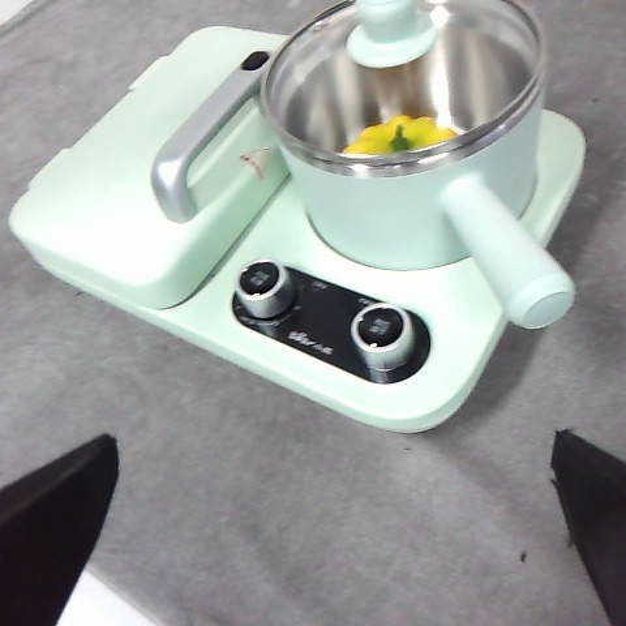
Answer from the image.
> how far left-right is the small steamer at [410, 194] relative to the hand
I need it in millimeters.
right by 39 millimeters
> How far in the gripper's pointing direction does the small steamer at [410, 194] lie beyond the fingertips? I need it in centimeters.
20 centimeters
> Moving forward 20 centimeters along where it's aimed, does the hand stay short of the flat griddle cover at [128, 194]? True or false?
true
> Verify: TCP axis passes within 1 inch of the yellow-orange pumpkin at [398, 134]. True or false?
false
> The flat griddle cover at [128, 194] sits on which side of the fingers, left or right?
left
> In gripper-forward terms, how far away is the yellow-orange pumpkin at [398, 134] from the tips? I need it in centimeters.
26 centimeters
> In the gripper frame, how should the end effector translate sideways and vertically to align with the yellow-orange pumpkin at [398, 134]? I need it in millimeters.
right by 38 millimeters, up by 43 millimeters
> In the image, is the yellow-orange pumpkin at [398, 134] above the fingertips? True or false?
true
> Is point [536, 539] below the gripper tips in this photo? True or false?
true
